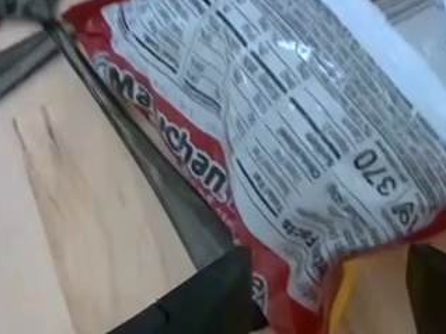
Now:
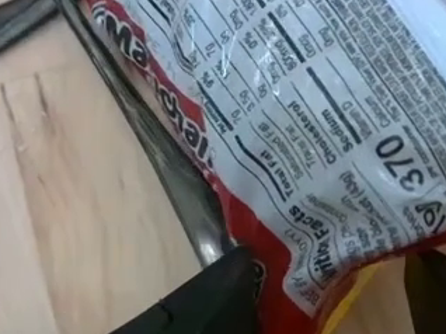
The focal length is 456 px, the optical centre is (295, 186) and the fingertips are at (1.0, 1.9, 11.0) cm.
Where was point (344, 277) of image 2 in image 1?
[335, 273]
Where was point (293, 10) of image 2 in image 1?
[272, 48]
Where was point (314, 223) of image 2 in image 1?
[305, 233]
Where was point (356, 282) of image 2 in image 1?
[345, 276]
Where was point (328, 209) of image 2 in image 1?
[316, 218]
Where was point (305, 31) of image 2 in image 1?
[284, 66]
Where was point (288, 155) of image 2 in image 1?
[275, 175]
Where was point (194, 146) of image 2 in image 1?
[199, 174]
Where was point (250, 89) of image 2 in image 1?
[242, 119]
